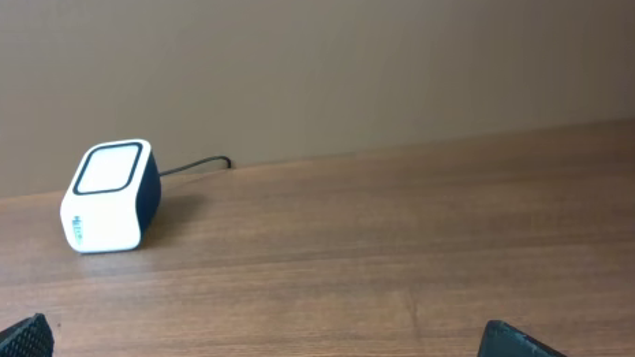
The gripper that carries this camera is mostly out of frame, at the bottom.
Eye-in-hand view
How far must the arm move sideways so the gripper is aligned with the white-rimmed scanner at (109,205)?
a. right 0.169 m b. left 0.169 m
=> b
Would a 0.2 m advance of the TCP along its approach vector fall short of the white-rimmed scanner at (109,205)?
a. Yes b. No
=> a
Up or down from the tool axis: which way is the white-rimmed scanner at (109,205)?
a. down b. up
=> a
